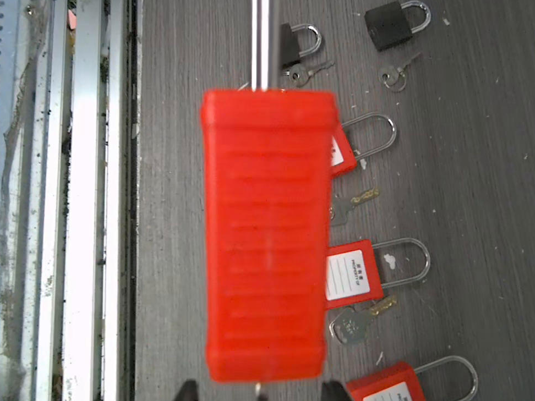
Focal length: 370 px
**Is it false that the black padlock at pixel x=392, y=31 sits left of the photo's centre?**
Yes

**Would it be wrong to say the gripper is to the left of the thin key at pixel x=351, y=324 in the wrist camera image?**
No

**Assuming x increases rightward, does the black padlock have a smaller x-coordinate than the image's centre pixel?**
No

